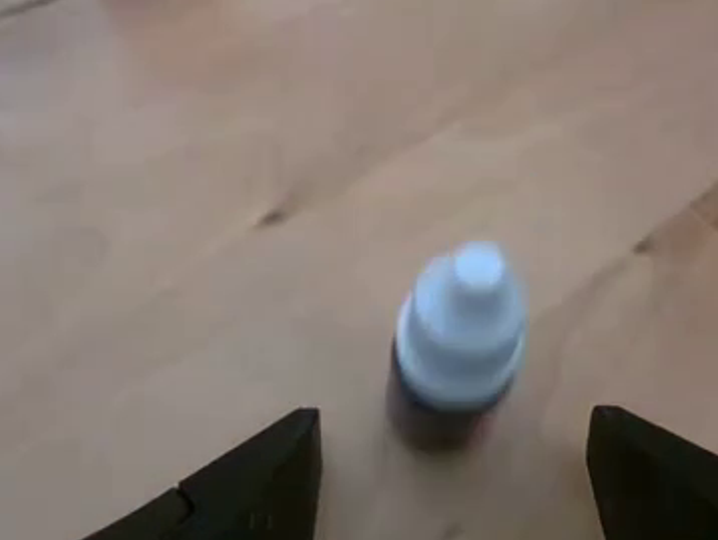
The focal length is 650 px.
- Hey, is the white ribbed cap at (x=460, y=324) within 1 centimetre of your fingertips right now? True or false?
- false
